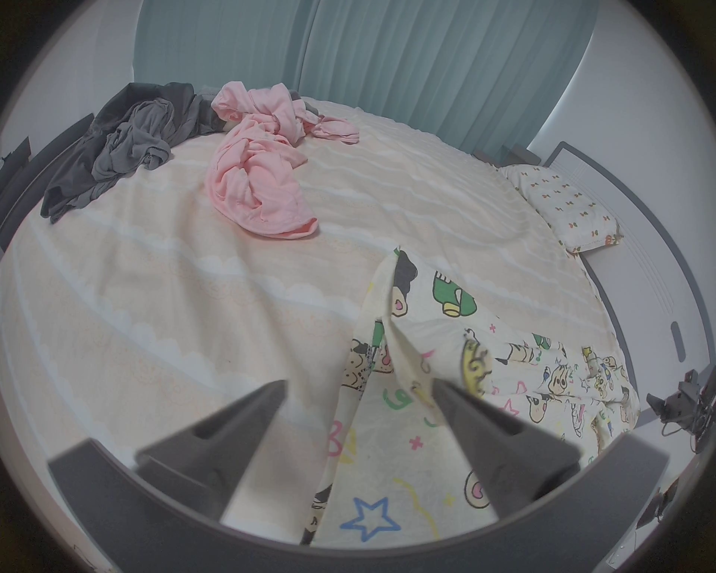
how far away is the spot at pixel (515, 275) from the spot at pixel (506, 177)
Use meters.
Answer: Close to 1.008 m.
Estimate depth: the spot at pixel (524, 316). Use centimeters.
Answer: I'd estimate 19.7 cm.
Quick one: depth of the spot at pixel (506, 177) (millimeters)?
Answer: It's roughly 810 mm from the lens.
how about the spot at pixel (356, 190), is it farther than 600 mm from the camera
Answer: No
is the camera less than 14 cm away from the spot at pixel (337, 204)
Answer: No
